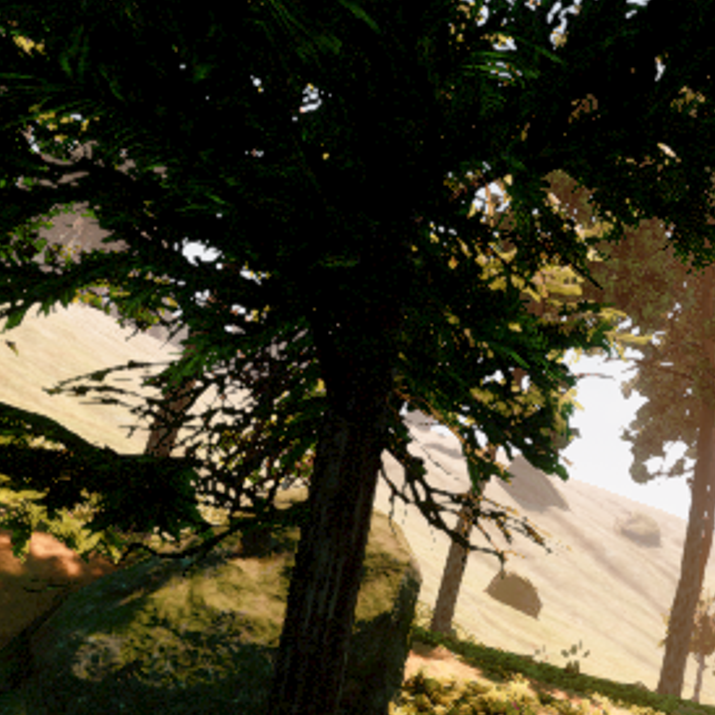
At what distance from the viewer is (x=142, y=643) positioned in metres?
8.71

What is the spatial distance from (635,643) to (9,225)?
78.7 meters

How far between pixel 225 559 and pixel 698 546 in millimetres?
25677

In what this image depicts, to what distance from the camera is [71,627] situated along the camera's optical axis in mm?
9187

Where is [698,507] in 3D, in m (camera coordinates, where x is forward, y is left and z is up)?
(30.90, -13.21, -5.92)

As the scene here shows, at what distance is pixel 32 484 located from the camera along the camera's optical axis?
15.8 ft

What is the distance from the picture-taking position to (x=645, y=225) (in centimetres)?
3007

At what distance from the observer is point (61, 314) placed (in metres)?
76.0

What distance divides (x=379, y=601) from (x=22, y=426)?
5.40 m

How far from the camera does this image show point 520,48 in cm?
501

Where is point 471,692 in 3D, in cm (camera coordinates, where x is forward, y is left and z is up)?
(1054, -152, -451)

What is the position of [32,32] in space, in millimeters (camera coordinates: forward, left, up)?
(3135, 1096, 1076)

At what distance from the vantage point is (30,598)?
33.1ft

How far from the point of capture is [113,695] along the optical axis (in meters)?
8.23

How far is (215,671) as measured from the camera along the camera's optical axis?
836 cm
